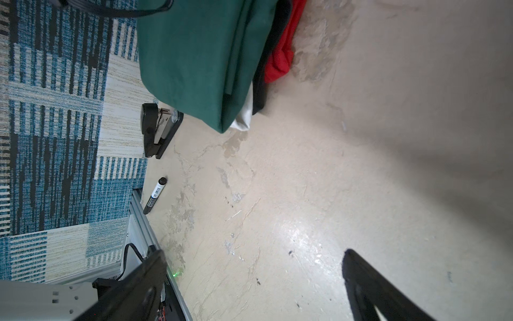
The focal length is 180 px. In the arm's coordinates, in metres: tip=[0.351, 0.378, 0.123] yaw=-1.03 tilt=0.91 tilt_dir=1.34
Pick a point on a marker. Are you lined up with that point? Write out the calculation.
Marker: at (155, 194)
Going straight down, the gripper lands at: (326, 224)
Gap right in the picture ≈ -0.399 m
Gap up in the picture ≈ 0.009 m
Picture right, in the arm's axes = (cos(yaw), sin(yaw)) = (cos(-1.03), sin(-1.03)) = (0.515, -0.857)
Picture up, in the arm's axes = (-sin(yaw), cos(yaw)) = (0.857, 0.515)
Move = gap right × picture right + gap up × picture up = -0.399 × (0.515, -0.857) + 0.009 × (0.857, 0.515) = (-0.198, 0.347) m
New position = tip + move = (0.351, 0.378) + (-0.198, 0.347) = (0.153, 0.725) m
Length of the move = √((-0.198)² + 0.347²) = 0.400 m
Lined up (within 0.02 m)? 0.400 ≥ 0.02, so no
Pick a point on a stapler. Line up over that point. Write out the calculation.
Stapler: at (158, 130)
Going straight down, the gripper lands at: (326, 224)
Gap right in the picture ≈ -0.333 m
Gap up in the picture ≈ 0.139 m
Picture right, in the arm's axes = (cos(yaw), sin(yaw)) = (cos(-1.03), sin(-1.03)) = (0.515, -0.857)
Picture up, in the arm's axes = (-sin(yaw), cos(yaw)) = (0.857, 0.515)
Move = gap right × picture right + gap up × picture up = -0.333 × (0.515, -0.857) + 0.139 × (0.857, 0.515) = (-0.052, 0.357) m
New position = tip + move = (0.351, 0.378) + (-0.052, 0.357) = (0.299, 0.735) m
Length of the move = √((-0.052)² + 0.357²) = 0.361 m
Lined up to begin with (within 0.02 m)? 0.361 ≥ 0.02, so no
